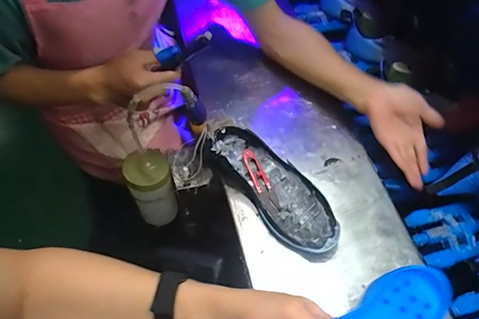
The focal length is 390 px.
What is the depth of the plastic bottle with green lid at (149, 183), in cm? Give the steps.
Endpoints: (139, 150), (164, 225)
Actual size ≈ 13.8 cm
Size in pixels = √((164 - 139)² + (225 - 150)²) = 79 px
Distance from the camera = focal length × actual size / size in pixels = 390 × 13.8 / 79 = 68.1 cm
